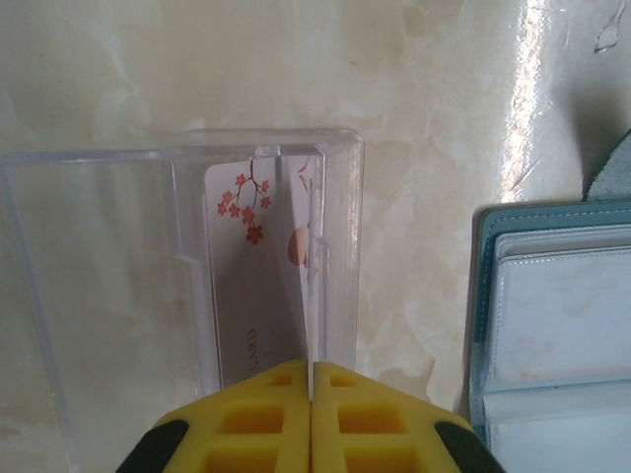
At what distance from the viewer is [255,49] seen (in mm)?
128

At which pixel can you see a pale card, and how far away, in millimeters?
(299, 246), 113 millimeters

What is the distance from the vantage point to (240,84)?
13.1 centimetres

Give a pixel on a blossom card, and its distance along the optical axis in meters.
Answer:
[243, 297], 0.102 meters

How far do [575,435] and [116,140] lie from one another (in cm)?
21.5

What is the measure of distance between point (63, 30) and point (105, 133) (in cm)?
3.3

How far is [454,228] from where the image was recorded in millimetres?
150

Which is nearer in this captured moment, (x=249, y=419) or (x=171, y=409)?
(x=249, y=419)

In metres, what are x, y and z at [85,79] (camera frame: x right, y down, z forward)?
(-0.075, -0.054, 0.129)

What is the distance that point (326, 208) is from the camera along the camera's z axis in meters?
0.144

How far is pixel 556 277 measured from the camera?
5.82 inches

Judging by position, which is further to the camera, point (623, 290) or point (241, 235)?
point (623, 290)

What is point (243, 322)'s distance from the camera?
103mm

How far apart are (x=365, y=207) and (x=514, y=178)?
5.7 centimetres

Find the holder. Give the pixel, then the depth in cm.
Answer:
[552, 325], 15.4 cm

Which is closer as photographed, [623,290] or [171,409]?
[623,290]

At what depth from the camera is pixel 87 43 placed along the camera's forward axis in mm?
125

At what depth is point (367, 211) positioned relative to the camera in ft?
0.482

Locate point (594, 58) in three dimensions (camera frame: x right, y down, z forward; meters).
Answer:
(0.099, -0.063, 0.133)

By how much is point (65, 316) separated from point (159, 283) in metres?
0.042

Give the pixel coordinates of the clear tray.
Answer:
(99, 158)
